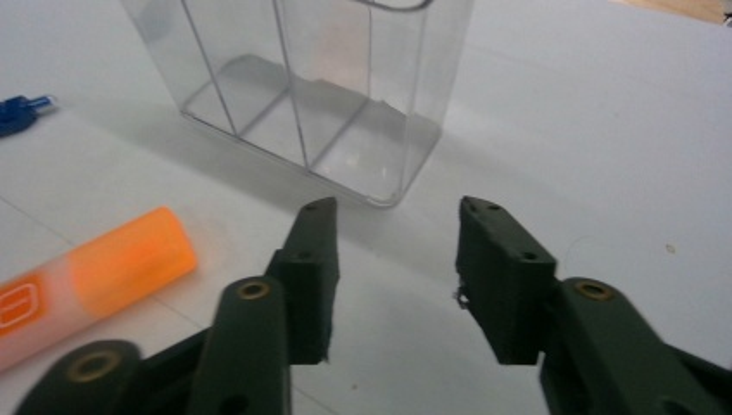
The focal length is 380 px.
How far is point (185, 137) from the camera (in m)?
0.185
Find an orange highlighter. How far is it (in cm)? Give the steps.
Pixel: (97, 279)
Endpoints: (67, 252), (100, 317)
Size in the image = √((100 − 67)² + (317 − 252)²) = 73 px
Physical size ≈ 2.6 cm
Distance from the camera = focal length × physical size ÷ size in the image = 380 × 2.6 ÷ 73 = 13.5 cm
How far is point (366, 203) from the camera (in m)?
0.164
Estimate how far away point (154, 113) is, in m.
0.194
